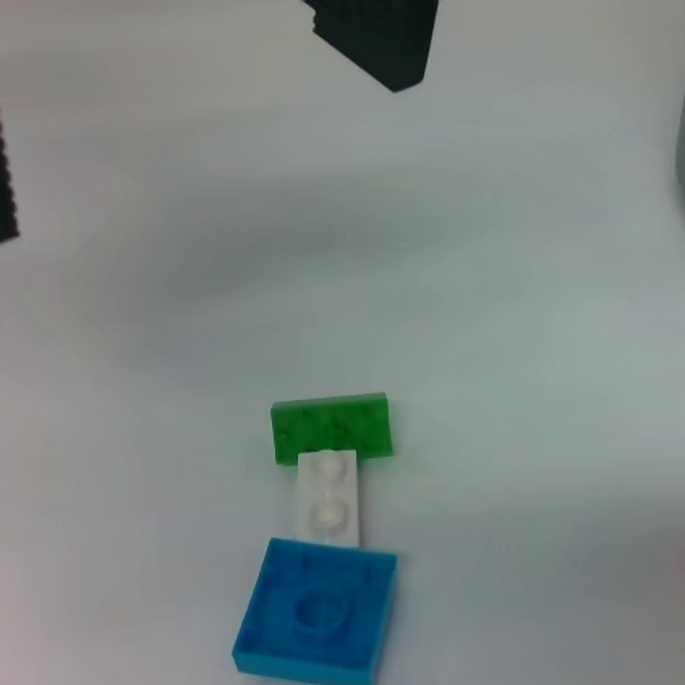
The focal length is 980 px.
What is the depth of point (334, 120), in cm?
38.7
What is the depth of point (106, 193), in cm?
35.7
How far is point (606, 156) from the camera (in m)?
0.367
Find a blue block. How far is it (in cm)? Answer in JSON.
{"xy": [316, 616], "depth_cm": 22.5}
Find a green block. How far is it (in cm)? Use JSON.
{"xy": [339, 421], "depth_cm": 26.4}
